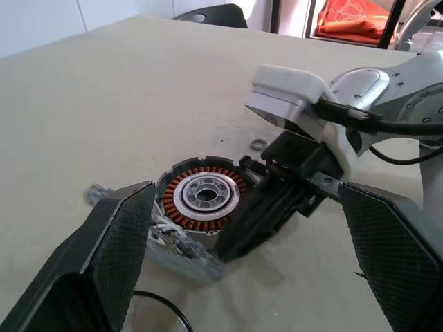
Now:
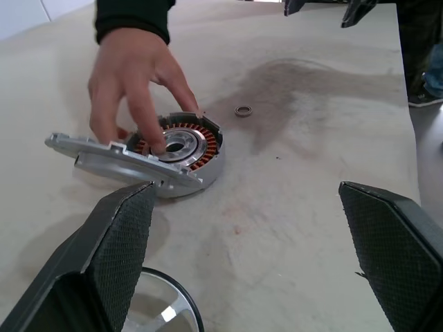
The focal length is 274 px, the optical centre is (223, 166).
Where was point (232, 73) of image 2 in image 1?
hidden
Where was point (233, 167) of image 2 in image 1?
hidden
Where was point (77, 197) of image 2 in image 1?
hidden
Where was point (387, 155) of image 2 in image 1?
hidden
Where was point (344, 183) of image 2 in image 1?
on the gripper
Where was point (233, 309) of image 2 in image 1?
out of view
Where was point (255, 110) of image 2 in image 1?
hidden
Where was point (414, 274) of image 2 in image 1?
on the gripper
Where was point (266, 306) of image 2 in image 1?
out of view
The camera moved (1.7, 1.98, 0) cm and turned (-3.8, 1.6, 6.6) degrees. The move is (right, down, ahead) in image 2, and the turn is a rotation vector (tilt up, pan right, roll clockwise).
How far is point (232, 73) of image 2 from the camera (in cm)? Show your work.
Same point in image 1: hidden, so can't triangulate
Depth ≈ 37.6 cm
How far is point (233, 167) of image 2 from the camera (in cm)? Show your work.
Same point in image 1: hidden, so can't triangulate
Depth ≈ 24.7 cm
